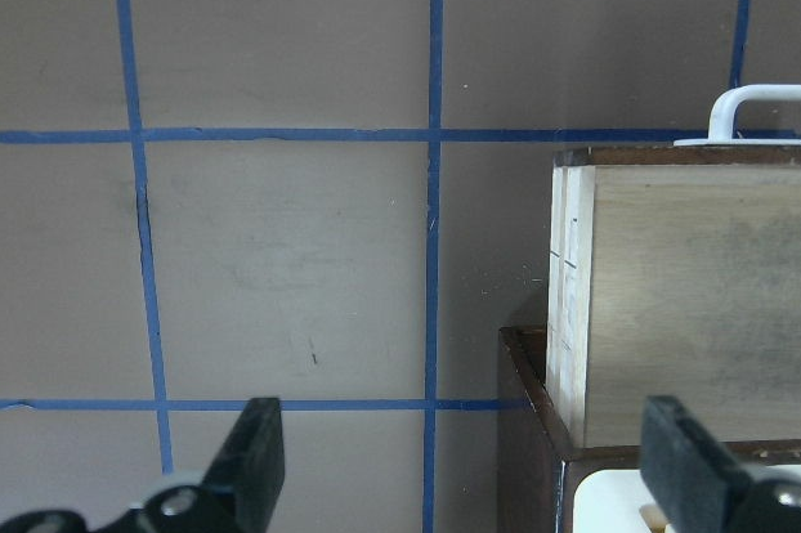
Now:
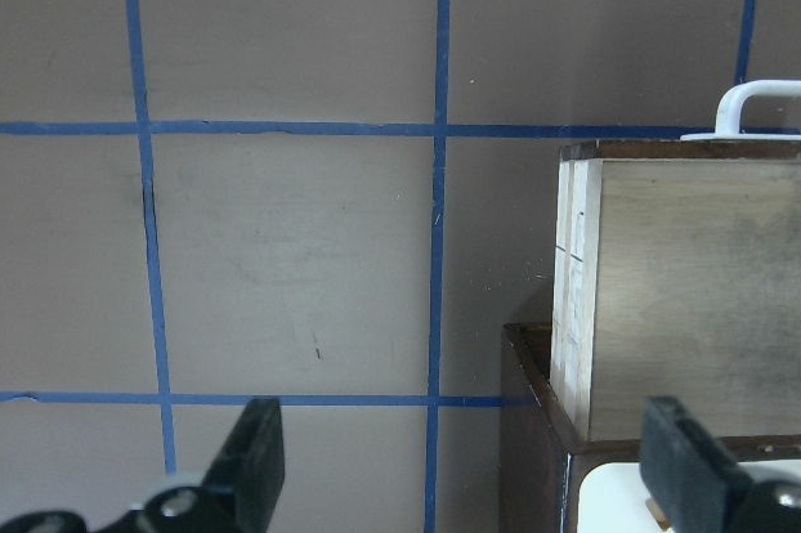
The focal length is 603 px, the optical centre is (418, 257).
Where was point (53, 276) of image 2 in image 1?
[48, 284]
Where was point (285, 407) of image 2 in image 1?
[283, 410]
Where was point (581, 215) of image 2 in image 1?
[574, 221]
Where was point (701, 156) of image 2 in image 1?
[693, 162]
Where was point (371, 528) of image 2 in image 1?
[369, 532]
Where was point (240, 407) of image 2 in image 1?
[237, 411]
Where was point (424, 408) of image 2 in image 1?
[421, 412]
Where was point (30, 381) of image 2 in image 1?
[26, 389]
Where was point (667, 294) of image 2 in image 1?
[662, 298]
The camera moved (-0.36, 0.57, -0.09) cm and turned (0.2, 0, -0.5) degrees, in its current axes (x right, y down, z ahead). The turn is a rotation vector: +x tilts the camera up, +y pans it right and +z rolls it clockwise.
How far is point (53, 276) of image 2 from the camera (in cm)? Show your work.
In image 1: (48, 284)
Lens distortion: small
Without the rotation = (48, 284) rotated by (-0.2, 0, 0.5) degrees = (48, 283)
Parallax in y = 283 - 276 = 7 px, too small to triangulate
Depth ≈ 50.4 cm
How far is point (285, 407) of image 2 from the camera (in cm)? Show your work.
In image 1: (283, 410)
Lens distortion: small
Without the rotation = (283, 410) rotated by (-0.2, 0, 0.5) degrees = (282, 411)
Parallax in y = 411 - 407 = 4 px, too small to triangulate
Depth ≈ 53.2 cm
